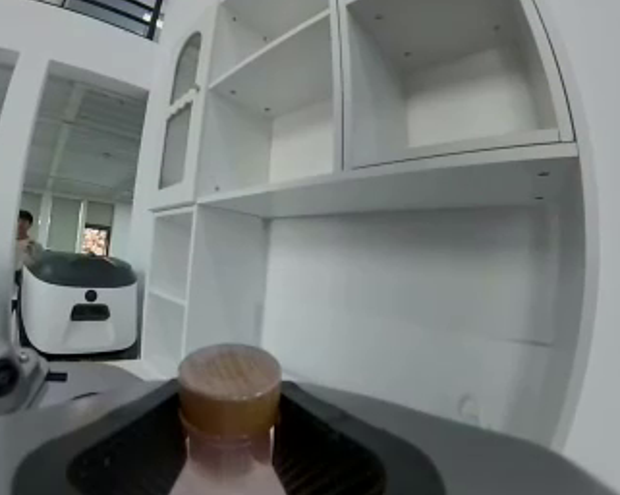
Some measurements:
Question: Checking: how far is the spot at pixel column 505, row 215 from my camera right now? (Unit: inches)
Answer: It's 20.1 inches away.

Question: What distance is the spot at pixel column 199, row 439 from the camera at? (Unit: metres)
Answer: Depth: 0.080 metres.

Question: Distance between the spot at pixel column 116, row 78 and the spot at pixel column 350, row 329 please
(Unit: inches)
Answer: About 87.1 inches, straight-line.

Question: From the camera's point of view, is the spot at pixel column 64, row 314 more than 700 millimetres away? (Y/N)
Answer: Y

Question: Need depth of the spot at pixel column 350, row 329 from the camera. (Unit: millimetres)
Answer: 683 millimetres or so.

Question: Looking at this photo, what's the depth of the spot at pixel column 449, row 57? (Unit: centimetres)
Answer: Estimated at 54.9 centimetres.

